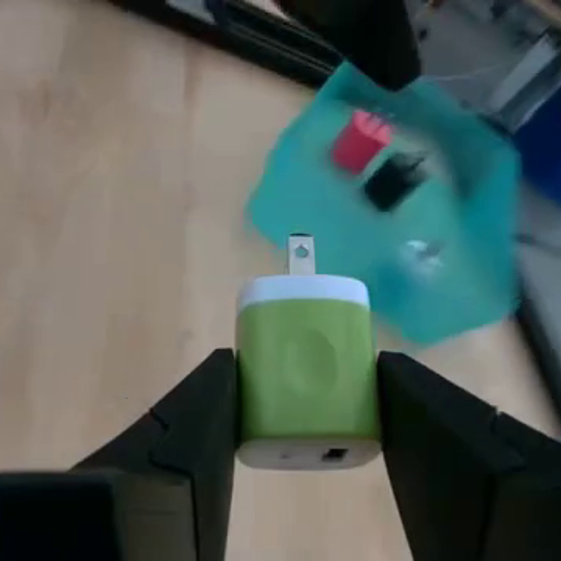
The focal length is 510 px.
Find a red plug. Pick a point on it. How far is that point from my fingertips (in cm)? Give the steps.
Where the fingertips would meet: pixel (304, 367), depth ~ 10.9 cm
Red plug: pixel (365, 137), depth ~ 41.4 cm
Ahead = object depth - fingertip depth = 41.4 - 10.9 = 30.5 cm
Right of the fingertips ~ 8.0 cm
Down from the fingertips ~ -13.7 cm
Distance = sqrt(ahead**2 + right**2 + down**2) = sqrt(30.5**2 + 8.0**2 + (-13.7)**2) = 34.4 cm
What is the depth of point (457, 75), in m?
3.053
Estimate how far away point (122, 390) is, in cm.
23.7
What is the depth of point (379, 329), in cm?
34.7
